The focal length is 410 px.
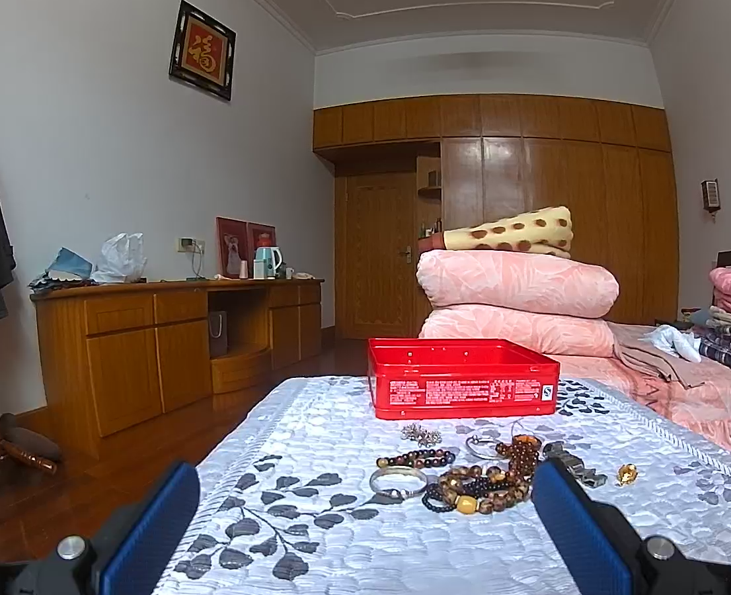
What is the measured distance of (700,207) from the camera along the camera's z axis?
2485 mm

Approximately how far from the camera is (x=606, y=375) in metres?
0.949

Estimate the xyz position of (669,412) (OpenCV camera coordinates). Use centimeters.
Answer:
(82.4, 28.1, 84.1)

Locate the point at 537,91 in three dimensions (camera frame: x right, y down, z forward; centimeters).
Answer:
(166.7, -208.4, 340.4)

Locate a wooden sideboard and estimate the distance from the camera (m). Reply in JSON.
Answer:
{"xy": [174, 345], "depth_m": 1.770}

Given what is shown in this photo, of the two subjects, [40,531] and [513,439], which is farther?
[40,531]

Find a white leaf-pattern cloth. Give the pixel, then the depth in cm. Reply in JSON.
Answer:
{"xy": [365, 590], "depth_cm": 18.1}

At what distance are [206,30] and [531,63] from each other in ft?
9.894

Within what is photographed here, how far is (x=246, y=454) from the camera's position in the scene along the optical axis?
1.206 ft

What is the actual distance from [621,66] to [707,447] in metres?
4.382

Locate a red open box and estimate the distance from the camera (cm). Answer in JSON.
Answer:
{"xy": [462, 380], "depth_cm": 48.0}

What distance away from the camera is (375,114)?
395.7 centimetres

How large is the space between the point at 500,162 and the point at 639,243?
1506 millimetres

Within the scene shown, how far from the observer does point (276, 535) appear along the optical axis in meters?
0.234

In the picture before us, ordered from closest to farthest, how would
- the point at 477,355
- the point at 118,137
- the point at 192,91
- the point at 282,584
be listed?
1. the point at 282,584
2. the point at 477,355
3. the point at 118,137
4. the point at 192,91

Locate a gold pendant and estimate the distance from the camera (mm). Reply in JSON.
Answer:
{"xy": [626, 474], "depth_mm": 291}

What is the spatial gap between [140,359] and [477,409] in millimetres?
1566

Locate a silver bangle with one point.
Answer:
(398,481)

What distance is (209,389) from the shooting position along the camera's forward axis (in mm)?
1997

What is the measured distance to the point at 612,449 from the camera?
1.176 ft

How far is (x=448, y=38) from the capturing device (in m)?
3.670

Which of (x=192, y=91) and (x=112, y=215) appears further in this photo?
(x=192, y=91)

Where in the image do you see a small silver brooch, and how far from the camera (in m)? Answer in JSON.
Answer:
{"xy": [422, 435], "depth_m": 0.425}
